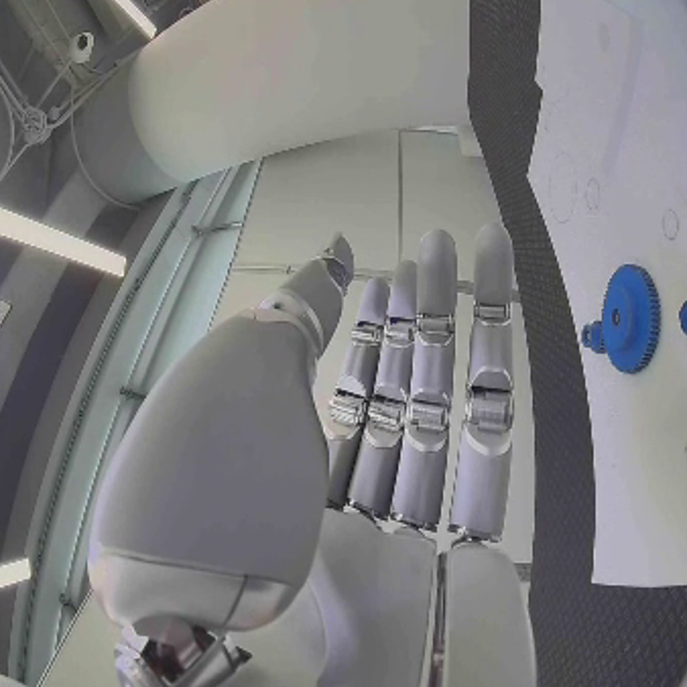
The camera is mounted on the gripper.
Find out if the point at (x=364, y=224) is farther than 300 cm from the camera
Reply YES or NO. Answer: NO
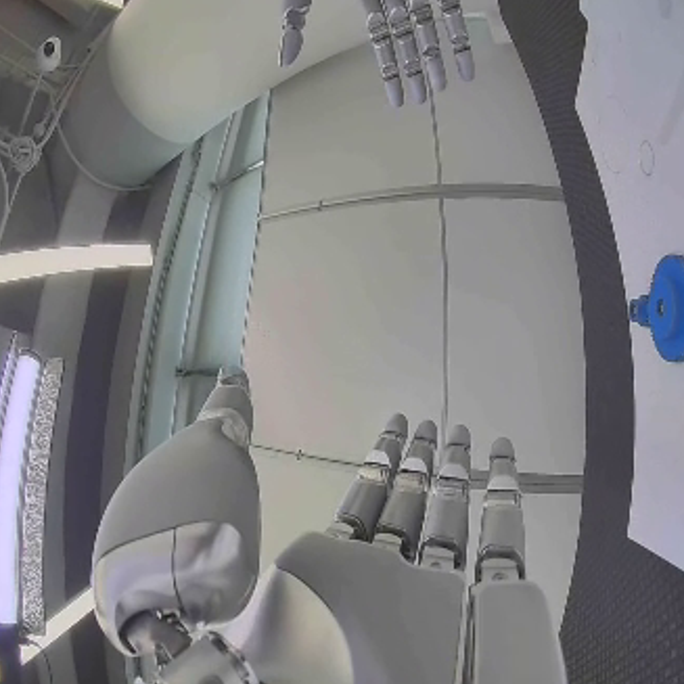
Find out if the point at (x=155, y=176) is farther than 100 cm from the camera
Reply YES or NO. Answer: YES
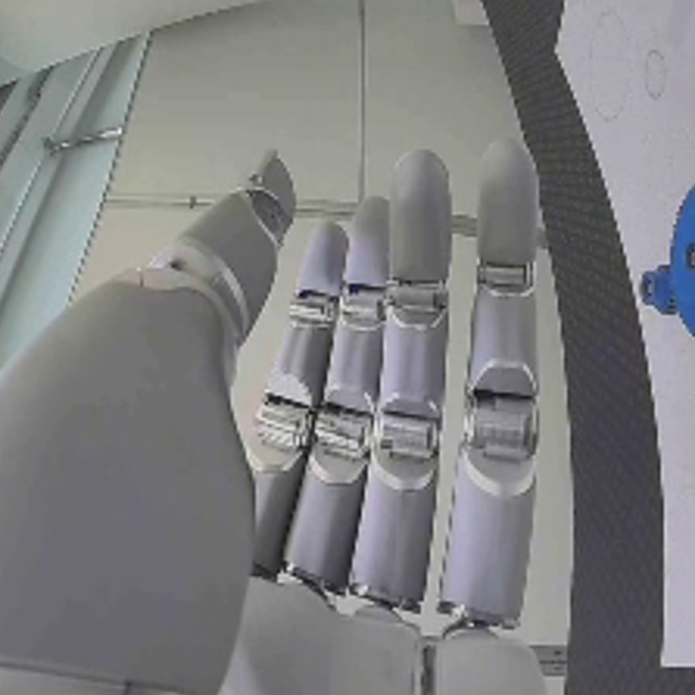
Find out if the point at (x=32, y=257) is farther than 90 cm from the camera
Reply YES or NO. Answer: YES
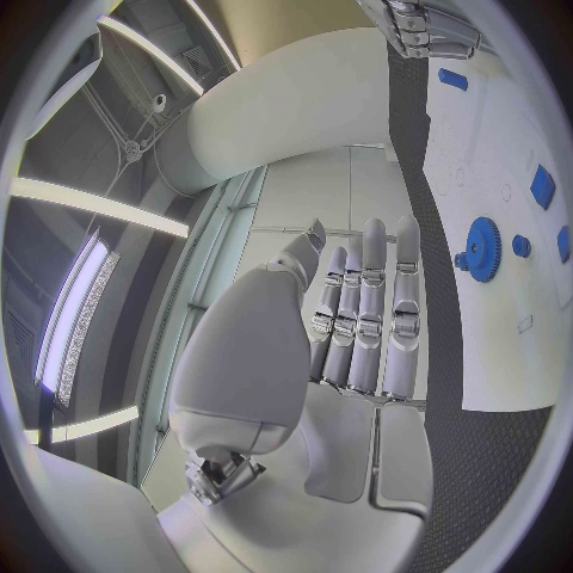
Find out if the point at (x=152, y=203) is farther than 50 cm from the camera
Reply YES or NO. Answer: YES
